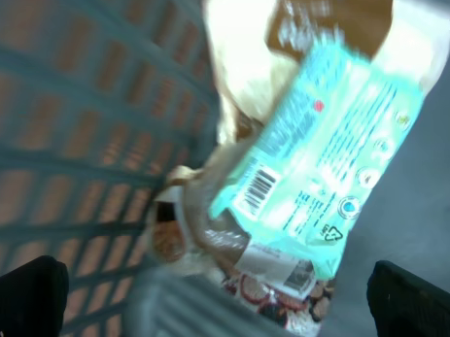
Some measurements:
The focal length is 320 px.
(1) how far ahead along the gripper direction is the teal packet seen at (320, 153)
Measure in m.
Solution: 0.087 m
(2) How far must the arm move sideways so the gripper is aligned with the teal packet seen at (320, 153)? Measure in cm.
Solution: 5.9 cm to the right
